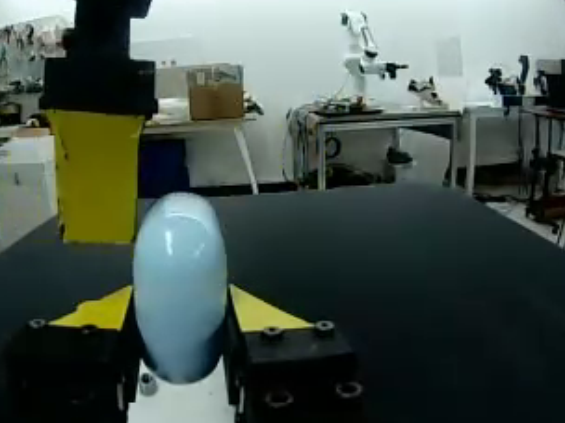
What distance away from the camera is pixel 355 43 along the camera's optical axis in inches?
107.21

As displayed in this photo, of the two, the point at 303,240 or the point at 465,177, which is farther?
the point at 465,177

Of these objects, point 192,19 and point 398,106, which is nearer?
point 398,106

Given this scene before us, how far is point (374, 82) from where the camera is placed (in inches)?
113.02

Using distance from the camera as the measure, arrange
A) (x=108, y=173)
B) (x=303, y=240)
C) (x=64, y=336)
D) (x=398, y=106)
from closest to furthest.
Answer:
1. (x=64, y=336)
2. (x=108, y=173)
3. (x=303, y=240)
4. (x=398, y=106)

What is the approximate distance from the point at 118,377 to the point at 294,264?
364 mm

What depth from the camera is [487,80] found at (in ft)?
8.88

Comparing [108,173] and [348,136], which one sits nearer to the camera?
[108,173]

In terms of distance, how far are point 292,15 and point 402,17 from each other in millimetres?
946

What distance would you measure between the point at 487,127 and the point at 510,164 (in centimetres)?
50.9

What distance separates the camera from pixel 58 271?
1.274 ft

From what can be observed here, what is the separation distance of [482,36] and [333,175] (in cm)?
191.4

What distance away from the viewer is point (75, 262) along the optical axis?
41.4 cm

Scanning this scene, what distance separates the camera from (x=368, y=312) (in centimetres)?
33.1

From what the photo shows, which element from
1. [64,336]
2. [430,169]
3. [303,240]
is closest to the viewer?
[64,336]

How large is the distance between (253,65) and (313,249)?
272.0cm

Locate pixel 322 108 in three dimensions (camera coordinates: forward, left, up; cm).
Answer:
(231.1, -25.3, 60.8)

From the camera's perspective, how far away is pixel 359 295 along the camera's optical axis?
1.176 feet

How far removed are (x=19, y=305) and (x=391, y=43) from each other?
10.532ft

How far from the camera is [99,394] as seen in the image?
61mm

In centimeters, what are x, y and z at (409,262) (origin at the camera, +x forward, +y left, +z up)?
(41.5, -14.1, -5.9)

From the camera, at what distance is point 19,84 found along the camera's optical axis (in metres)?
2.67

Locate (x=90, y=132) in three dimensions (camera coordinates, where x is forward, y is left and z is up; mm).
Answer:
(88, 48, 19)
